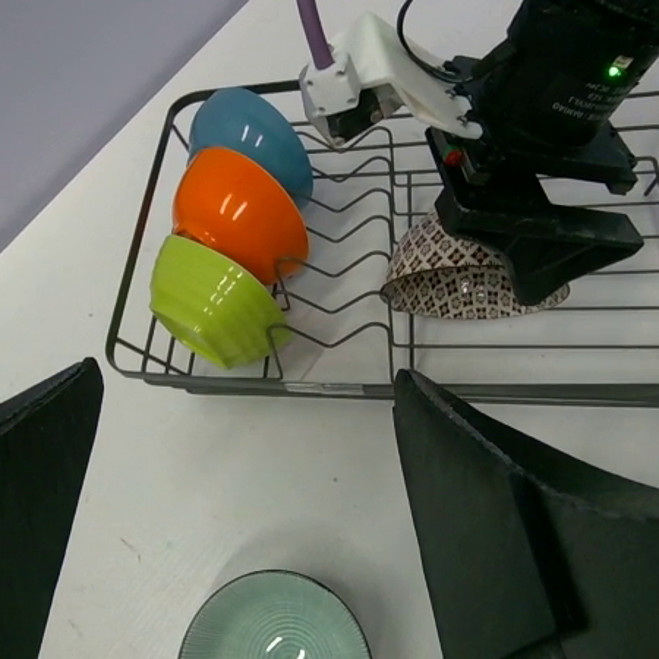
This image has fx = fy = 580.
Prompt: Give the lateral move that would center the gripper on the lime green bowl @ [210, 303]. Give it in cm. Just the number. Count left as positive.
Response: 3.4

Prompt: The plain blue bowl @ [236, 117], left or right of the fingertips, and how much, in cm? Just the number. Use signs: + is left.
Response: 2.2

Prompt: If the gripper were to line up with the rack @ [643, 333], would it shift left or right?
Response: right

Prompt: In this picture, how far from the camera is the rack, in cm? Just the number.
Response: 41.1

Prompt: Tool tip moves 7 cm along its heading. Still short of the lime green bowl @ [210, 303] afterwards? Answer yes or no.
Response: yes

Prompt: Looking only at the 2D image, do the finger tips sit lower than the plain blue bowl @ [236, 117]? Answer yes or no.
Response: yes

